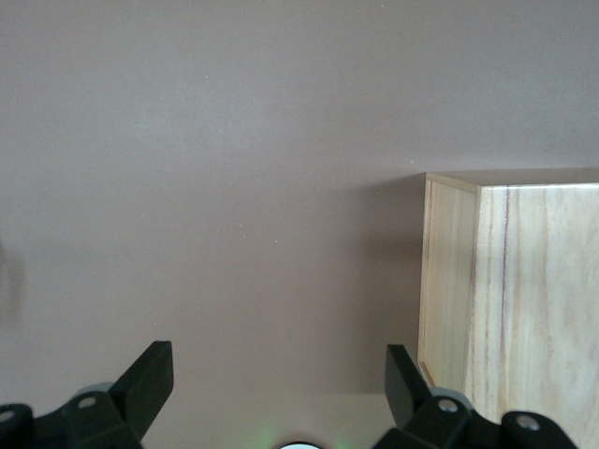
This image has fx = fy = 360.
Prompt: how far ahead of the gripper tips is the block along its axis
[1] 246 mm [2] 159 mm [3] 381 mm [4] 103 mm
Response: 1

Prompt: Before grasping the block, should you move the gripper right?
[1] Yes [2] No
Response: 1

